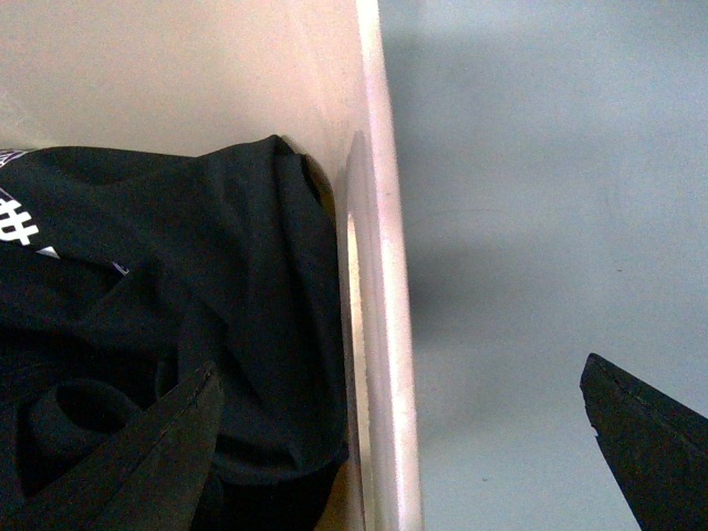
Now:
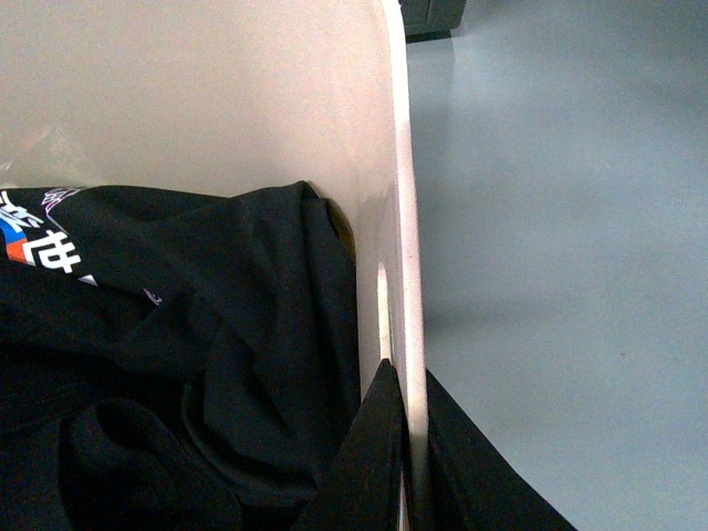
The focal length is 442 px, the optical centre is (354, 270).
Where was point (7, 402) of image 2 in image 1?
out of view
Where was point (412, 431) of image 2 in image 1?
on the gripper
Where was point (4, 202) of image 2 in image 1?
out of view
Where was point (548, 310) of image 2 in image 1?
[536, 220]
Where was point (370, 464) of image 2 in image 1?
on the gripper
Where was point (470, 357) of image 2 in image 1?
[446, 277]
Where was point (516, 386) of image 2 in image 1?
[498, 308]
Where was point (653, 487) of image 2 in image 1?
hidden
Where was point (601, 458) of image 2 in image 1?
hidden
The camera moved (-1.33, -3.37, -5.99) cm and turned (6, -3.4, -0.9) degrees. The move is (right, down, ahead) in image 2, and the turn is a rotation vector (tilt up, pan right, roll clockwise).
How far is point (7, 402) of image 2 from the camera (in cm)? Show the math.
In image 1: out of view, so can't triangulate
Estimated depth ≈ 22.8 cm
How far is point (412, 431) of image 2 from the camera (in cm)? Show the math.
In image 1: it moves with the camera, so can't triangulate
Estimated depth ≈ 7.7 cm
